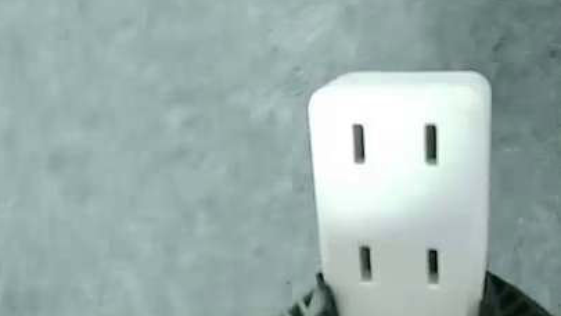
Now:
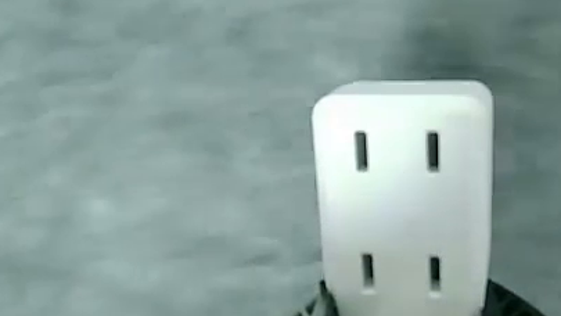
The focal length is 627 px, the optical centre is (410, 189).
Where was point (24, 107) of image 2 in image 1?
out of view
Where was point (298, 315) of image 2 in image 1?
on the gripper
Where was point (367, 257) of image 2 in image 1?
moved
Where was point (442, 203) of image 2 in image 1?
moved
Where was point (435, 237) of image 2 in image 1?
moved
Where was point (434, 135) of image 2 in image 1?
moved
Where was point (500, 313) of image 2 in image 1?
on the gripper
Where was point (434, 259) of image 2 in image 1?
moved
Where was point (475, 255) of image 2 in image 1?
moved
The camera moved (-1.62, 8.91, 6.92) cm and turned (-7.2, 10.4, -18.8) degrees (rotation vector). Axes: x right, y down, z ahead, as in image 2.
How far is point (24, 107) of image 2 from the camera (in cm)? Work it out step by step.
Same point in image 1: out of view, so can't triangulate
Depth ≈ 13.8 cm
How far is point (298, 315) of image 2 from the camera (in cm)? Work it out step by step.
Same point in image 1: it moves with the camera, so can't triangulate
Depth ≈ 11.4 cm
